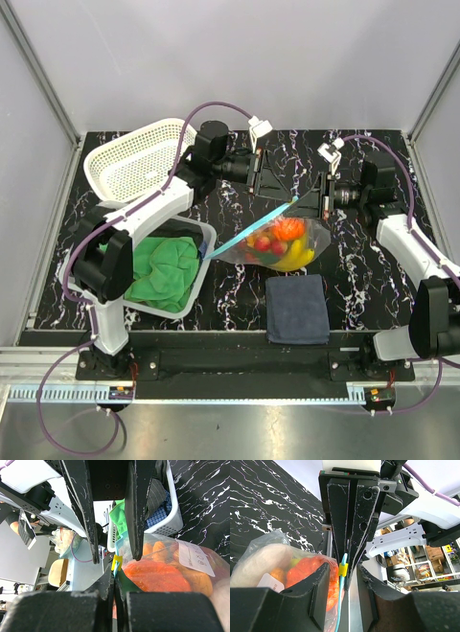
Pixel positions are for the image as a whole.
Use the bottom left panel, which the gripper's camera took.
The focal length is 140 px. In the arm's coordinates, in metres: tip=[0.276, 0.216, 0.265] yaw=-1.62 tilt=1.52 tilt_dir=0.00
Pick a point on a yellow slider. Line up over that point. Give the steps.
Yellow slider: at (116, 562)
Spot straight below the gripper: (209, 604)
Offset right in the picture ≈ 0.024 m (measured in the arm's xy plane; from this camera angle, the point appears left of the landing spot)
Offset up in the picture ≈ -0.013 m (measured in the arm's xy plane; from this camera angle, the point appears above the landing spot)
Picture right, in the arm's axes = (cos(yaw), sin(yaw)) = (cos(-1.62), sin(-1.62)) = (-0.049, -0.999)
Picture up, in the arm's axes = (-sin(yaw), cos(yaw)) = (0.999, -0.049)
Move = offset right × picture right + offset up × picture up = 0.024 × (-0.049, -0.999) + (-0.013) × (0.999, -0.049) = (-0.014, -0.023) m
New position = tip + move = (0.276, 0.216) + (-0.014, -0.023) = (0.262, 0.193) m
Distance to move = √((-0.014)² + (-0.023)²) = 0.027 m
Lined up already (within 0.02 m)? 0.027 ≥ 0.02, so no
